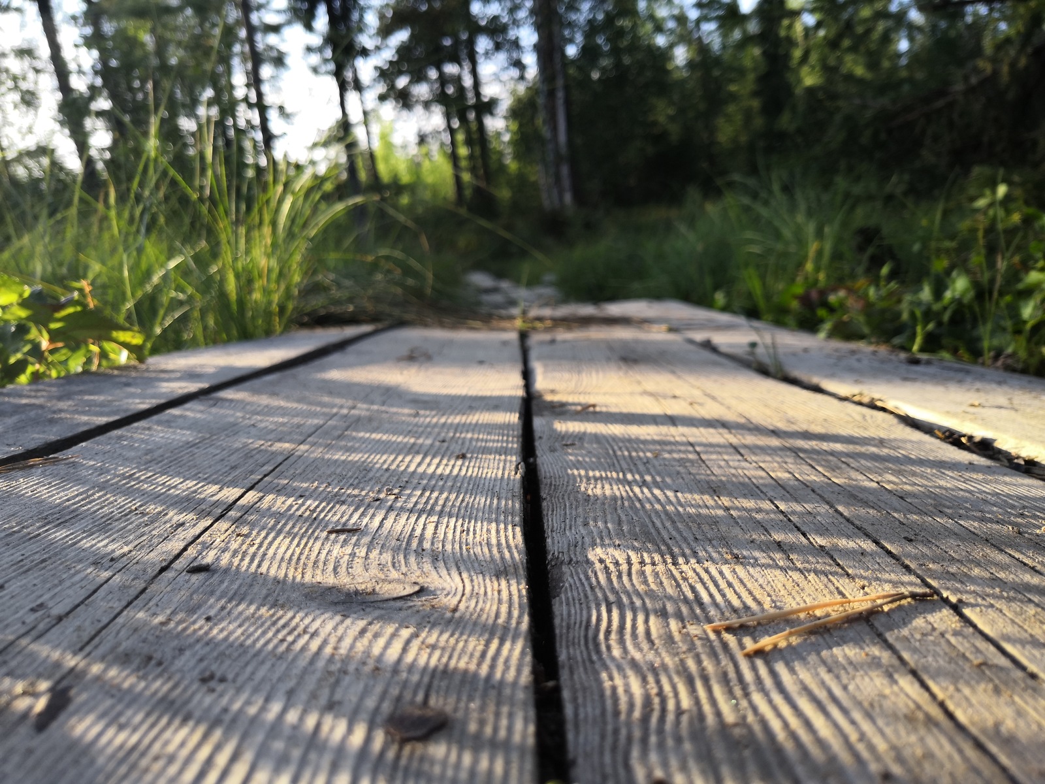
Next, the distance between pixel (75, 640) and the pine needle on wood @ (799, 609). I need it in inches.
5.2 inches
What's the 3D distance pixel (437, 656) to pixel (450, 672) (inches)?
0.2 inches
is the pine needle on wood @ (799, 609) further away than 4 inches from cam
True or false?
true
